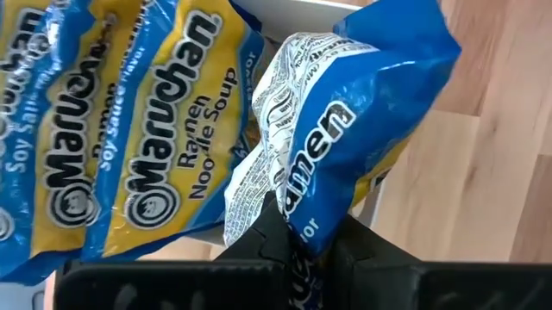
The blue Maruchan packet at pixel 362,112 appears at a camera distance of 2.2 in.
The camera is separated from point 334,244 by 2.7 in.
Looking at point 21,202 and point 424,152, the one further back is point 424,152.
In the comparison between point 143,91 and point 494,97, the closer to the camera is point 143,91.
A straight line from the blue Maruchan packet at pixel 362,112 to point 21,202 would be 4.9 in long.
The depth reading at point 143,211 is 4.6 in.
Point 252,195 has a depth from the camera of 4.1 in.
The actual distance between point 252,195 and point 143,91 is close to 2.2 in.
